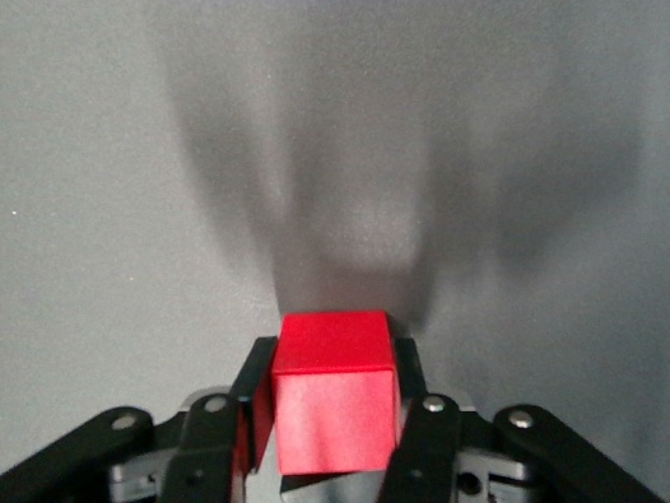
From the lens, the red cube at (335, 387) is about 13.3 centimetres away.
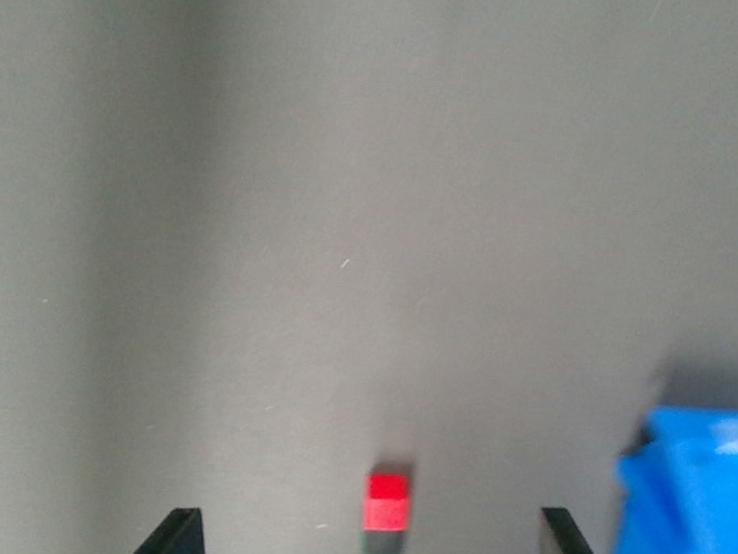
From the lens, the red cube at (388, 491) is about 51.0 centimetres away.
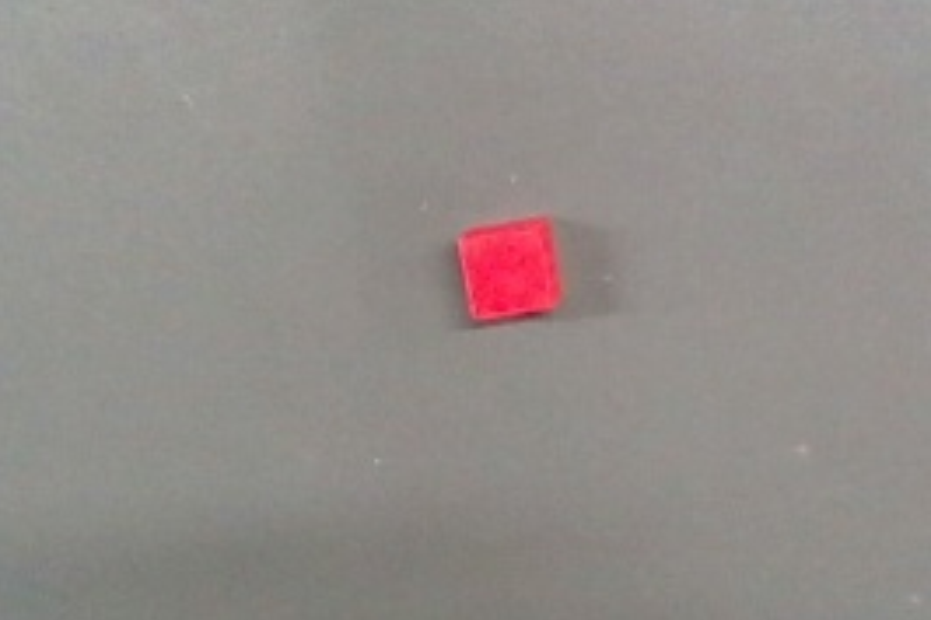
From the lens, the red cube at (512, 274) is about 58.1 centimetres away.
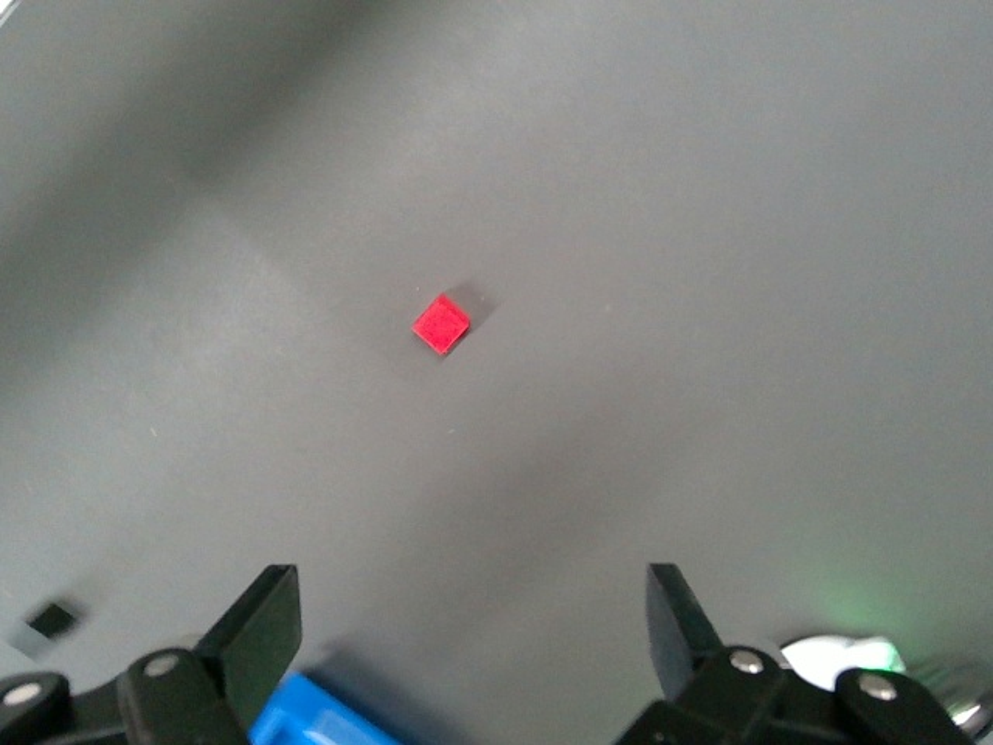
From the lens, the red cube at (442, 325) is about 53.8 centimetres away.
